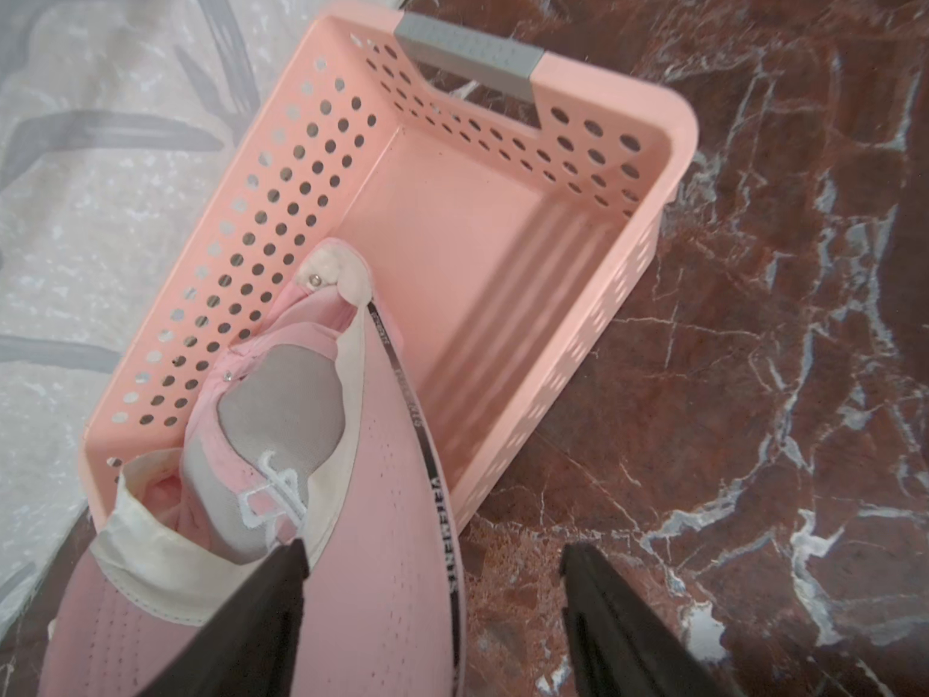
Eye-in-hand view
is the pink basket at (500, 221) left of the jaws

no

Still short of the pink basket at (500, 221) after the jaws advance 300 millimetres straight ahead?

no

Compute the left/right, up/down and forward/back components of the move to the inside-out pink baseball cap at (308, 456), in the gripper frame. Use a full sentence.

In the end effector's own frame, reaching the inside-out pink baseball cap at (308, 456) takes a move of 57 millimetres to the left, 42 millimetres down and 80 millimetres forward.

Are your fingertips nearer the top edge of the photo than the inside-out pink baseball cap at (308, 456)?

No.

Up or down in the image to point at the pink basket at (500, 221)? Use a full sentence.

In the wrist camera frame, the gripper points at the pink basket at (500, 221) by going up.

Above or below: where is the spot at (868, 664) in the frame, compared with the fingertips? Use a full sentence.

The spot at (868, 664) appears below the fingertips in the frame.

